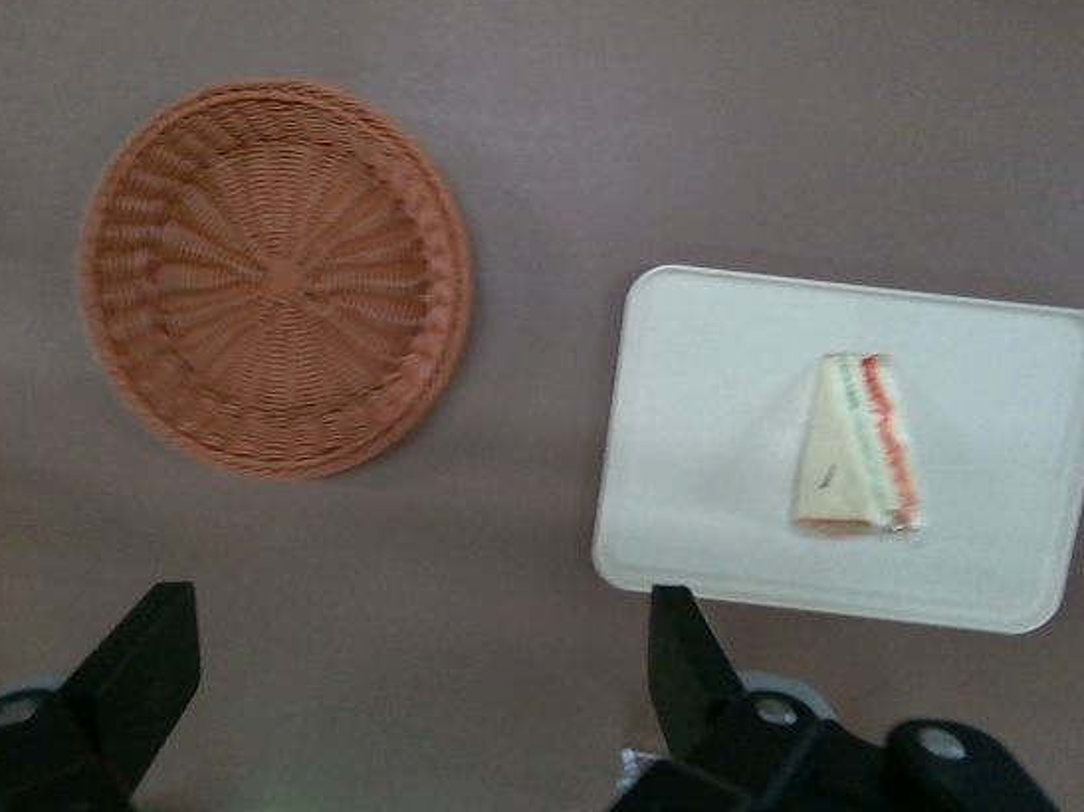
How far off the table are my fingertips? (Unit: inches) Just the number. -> 17.9
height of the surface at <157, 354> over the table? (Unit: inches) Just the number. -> 0.9
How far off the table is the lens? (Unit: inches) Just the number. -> 24.0
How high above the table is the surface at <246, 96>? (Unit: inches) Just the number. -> 2.0
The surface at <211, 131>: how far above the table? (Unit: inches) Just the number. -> 1.3
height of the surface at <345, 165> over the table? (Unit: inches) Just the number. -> 0.6
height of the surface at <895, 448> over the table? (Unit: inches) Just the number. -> 2.2
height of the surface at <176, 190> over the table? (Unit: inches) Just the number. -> 0.7
